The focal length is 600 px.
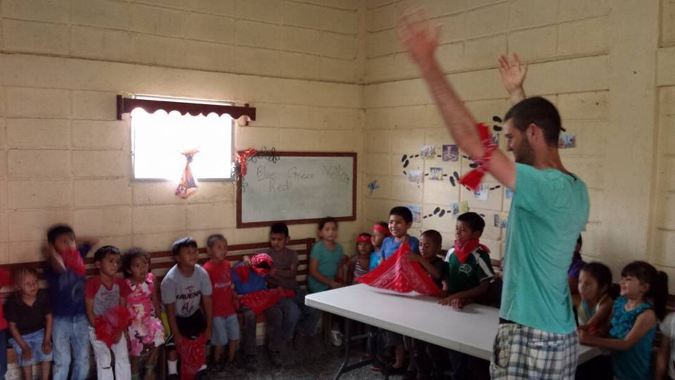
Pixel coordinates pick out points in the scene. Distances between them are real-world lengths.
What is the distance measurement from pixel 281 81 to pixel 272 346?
239 cm

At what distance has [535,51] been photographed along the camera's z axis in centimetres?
449

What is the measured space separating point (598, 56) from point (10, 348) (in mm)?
4535

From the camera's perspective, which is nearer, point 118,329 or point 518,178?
point 518,178

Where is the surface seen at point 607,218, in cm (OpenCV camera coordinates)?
(182, 19, 403)

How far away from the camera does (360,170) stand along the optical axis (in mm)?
6117

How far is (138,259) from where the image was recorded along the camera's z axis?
4.52m

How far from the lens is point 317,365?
16.3 feet

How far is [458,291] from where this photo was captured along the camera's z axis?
4125 millimetres

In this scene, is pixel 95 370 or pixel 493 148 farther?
pixel 95 370

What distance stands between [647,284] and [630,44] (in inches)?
62.2

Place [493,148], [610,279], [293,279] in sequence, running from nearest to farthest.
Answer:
[493,148], [610,279], [293,279]

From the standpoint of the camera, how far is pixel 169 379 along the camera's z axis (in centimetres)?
449

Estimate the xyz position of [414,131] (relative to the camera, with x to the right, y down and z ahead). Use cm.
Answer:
(71, -54, 552)

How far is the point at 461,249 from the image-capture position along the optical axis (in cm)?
423

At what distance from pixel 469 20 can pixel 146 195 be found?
304 centimetres

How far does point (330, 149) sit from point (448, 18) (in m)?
1.67

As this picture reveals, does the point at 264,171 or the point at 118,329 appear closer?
the point at 118,329

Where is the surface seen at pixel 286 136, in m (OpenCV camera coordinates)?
(-0.47, -0.50, 5.61)

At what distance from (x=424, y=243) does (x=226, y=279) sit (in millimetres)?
1674

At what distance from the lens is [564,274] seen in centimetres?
191

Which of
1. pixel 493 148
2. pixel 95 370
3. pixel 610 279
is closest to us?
pixel 493 148

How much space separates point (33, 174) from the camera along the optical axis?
14.4 feet
